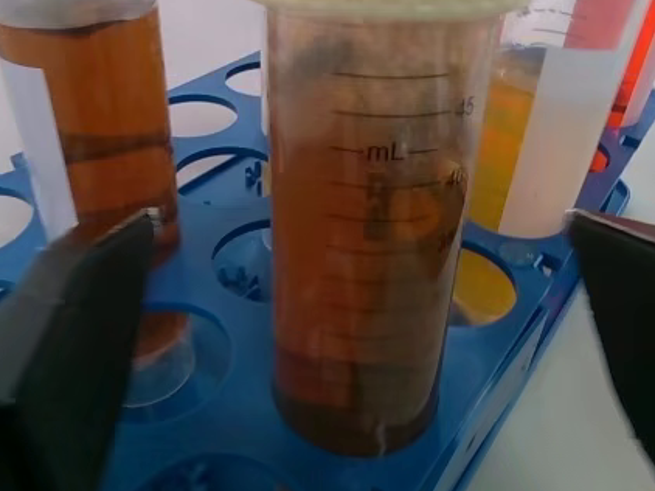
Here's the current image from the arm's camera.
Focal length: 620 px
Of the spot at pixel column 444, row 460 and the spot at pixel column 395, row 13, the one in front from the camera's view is the spot at pixel column 395, row 13.
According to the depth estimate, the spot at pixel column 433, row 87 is 7 centimetres from the camera.
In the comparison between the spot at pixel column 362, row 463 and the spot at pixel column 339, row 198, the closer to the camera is the spot at pixel column 339, row 198.
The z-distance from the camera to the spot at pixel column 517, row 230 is 15 centimetres.
